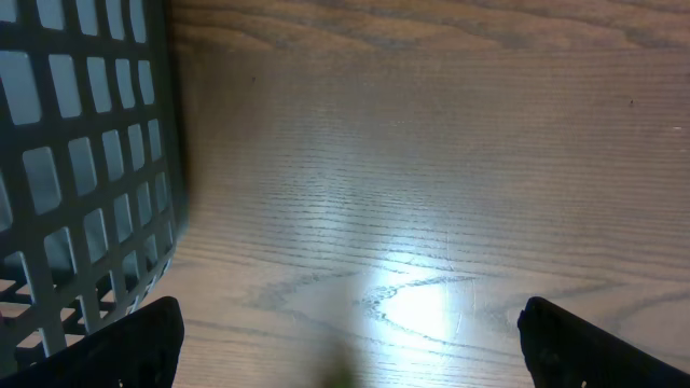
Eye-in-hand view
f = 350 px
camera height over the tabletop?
26.9 cm

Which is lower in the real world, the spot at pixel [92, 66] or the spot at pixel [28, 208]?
the spot at pixel [92, 66]

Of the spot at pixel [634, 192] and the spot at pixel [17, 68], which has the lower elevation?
the spot at pixel [634, 192]

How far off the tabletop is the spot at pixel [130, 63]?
7.0 cm

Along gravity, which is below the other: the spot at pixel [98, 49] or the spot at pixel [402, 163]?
the spot at pixel [402, 163]

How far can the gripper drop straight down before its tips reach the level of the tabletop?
19.0 cm

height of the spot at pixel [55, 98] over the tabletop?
13.1 cm

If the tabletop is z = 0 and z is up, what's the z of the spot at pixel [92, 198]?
12.1 cm

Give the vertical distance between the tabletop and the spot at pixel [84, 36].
10.5 cm

